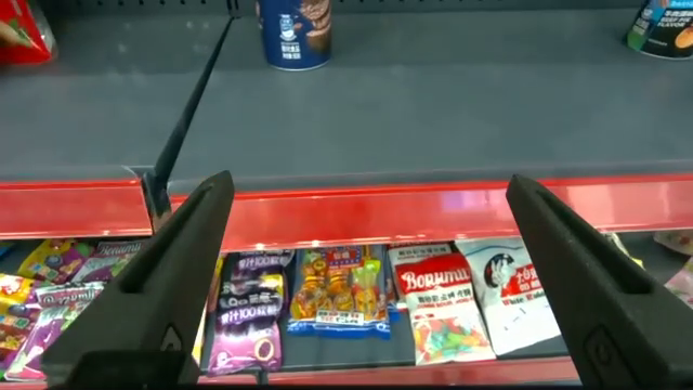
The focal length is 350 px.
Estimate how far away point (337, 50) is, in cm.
36.3
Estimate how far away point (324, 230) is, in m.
0.239
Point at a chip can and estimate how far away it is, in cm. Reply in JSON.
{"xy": [295, 21], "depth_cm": 29.7}
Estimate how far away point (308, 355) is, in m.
0.545
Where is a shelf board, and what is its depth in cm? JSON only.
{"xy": [456, 96], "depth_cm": 30.3}
